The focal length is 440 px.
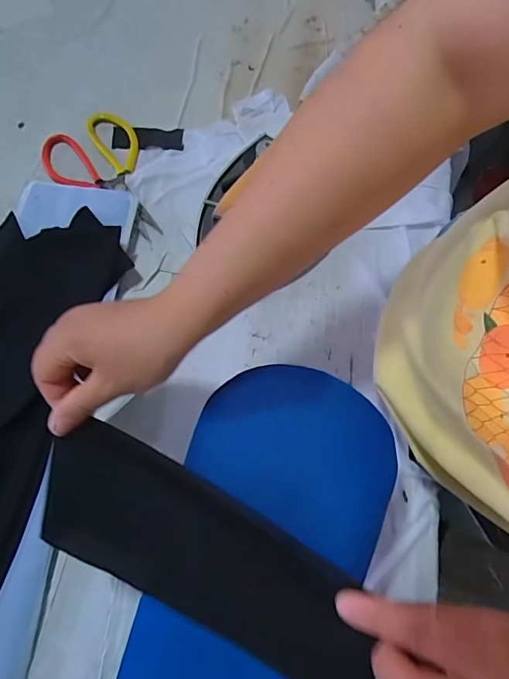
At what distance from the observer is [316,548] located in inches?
10.61

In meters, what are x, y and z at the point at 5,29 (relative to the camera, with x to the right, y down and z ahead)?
(-0.323, -0.403, 0.570)

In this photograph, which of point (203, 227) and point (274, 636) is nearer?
point (274, 636)

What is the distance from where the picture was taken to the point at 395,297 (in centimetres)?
41.1

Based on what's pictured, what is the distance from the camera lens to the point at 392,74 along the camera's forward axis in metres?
0.217

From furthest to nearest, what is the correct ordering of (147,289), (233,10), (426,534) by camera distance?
(233,10)
(147,289)
(426,534)

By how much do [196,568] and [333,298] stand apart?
301mm

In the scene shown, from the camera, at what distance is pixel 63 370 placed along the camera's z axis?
0.928 feet

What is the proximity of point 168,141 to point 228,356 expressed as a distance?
0.904 ft

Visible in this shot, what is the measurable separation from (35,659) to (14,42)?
0.682m

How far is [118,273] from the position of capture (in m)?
0.450

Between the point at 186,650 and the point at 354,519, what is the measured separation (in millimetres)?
128

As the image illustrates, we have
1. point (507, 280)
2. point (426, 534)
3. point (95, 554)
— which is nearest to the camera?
point (507, 280)

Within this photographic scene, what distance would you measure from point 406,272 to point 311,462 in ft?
0.688

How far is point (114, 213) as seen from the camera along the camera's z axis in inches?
18.66

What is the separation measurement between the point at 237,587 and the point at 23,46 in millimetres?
660

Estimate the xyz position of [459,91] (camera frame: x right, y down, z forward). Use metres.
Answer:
(0.103, -0.124, 0.219)

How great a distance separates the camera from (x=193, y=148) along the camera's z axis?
52.3 cm

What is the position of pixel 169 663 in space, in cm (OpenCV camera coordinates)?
(-5.0, 19.0, 25.8)

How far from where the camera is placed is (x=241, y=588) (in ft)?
0.876

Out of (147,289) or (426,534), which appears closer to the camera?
(426,534)

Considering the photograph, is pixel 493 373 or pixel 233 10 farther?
pixel 233 10

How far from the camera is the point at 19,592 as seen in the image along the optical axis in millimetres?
367
